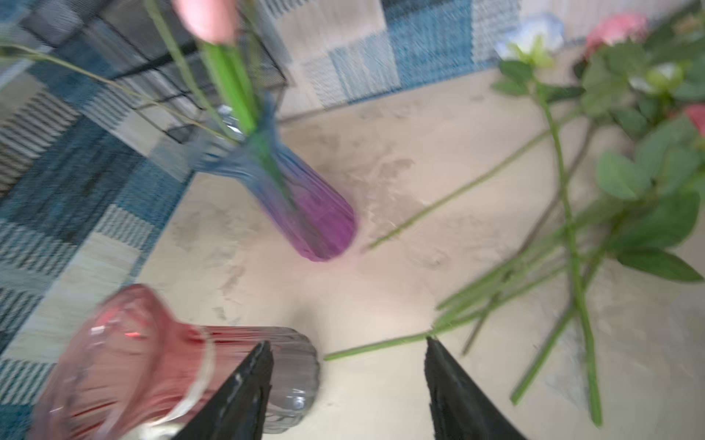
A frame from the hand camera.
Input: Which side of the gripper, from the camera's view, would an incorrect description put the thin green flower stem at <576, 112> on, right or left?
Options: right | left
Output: left
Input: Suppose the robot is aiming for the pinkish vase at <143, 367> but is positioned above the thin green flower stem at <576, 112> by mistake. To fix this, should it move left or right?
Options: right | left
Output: left
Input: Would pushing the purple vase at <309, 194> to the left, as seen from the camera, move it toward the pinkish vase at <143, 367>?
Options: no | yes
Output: yes
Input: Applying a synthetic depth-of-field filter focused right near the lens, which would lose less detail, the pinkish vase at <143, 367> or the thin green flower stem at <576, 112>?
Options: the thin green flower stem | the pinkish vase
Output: the pinkish vase
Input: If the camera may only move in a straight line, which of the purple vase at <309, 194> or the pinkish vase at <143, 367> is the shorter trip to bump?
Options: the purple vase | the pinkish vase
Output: the pinkish vase
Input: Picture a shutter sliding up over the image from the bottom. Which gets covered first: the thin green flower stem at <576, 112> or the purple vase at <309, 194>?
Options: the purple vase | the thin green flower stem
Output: the purple vase
